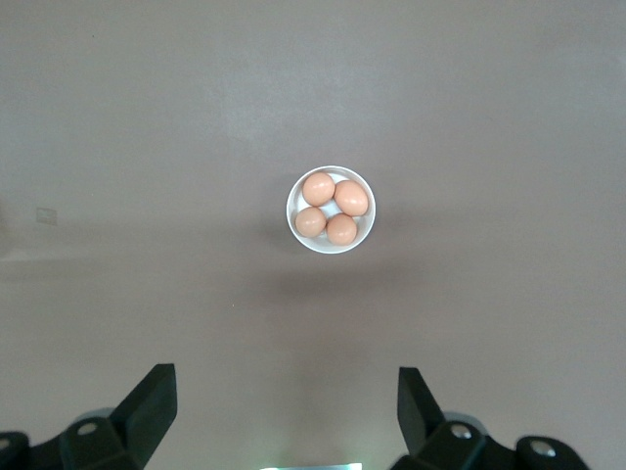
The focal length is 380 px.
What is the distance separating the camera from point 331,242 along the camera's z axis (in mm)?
524

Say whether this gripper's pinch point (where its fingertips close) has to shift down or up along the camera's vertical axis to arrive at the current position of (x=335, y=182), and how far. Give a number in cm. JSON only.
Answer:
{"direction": "up", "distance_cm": 13.5}

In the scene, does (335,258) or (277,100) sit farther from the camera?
(335,258)

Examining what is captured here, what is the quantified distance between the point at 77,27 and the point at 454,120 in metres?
0.524

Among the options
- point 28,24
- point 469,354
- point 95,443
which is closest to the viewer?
point 95,443

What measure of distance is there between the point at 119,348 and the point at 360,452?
44.1 cm

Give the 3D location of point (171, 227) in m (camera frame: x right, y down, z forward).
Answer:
(-0.213, -0.013, 0.560)

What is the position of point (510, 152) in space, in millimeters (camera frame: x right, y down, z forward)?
(279, -121, 539)

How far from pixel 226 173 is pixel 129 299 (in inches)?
9.87

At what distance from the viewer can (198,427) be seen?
0.638 meters

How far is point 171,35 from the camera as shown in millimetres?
501

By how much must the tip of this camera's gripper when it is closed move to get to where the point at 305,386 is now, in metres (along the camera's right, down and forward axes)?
(-0.005, 0.187, 0.458)

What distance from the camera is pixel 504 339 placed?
60.5cm

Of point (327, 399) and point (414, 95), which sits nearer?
point (414, 95)

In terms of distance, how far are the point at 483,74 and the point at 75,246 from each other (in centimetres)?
63.9

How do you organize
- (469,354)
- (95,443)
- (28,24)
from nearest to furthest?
(95,443) → (28,24) → (469,354)

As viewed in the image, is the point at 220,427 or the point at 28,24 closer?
the point at 28,24

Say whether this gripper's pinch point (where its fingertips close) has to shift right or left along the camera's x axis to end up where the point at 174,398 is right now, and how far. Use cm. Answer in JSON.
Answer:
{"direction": "left", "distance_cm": 4.8}

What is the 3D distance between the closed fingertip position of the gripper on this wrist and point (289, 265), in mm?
413

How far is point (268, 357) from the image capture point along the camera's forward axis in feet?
2.000

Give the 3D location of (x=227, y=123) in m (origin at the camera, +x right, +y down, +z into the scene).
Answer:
(-0.123, -0.157, 0.527)

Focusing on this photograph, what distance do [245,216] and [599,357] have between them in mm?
614

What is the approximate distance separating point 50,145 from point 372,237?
1.577 feet

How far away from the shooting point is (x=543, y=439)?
9.7 centimetres

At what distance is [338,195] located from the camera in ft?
1.671

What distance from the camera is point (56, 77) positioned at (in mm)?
512

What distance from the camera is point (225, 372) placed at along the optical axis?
615mm
